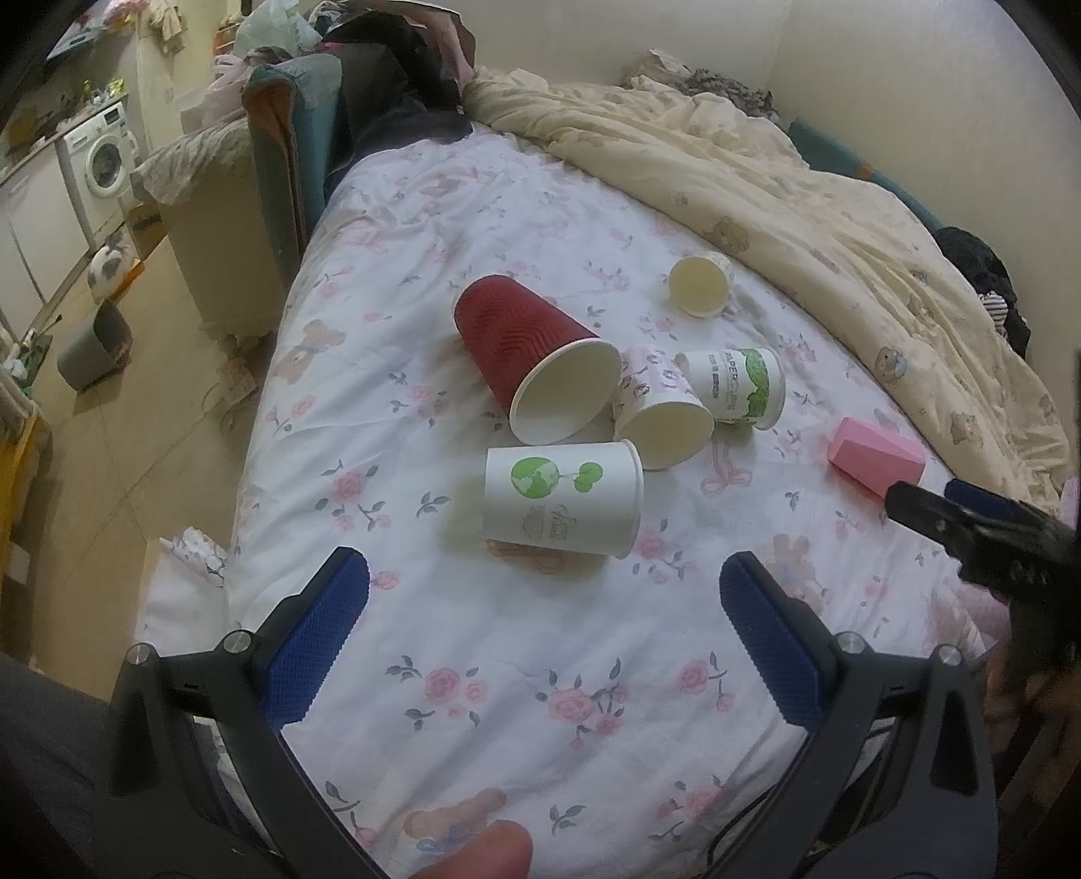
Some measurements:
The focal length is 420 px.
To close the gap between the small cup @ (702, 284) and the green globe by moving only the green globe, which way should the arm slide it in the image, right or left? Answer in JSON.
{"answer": "right"}
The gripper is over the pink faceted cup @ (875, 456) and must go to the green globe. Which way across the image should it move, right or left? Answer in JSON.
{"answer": "left"}
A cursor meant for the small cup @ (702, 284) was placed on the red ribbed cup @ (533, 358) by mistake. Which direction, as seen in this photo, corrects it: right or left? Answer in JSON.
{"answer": "right"}
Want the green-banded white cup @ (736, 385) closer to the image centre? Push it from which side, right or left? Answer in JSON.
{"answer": "right"}
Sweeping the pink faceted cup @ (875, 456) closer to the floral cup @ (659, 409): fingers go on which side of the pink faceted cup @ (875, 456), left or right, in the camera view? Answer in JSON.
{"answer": "right"}
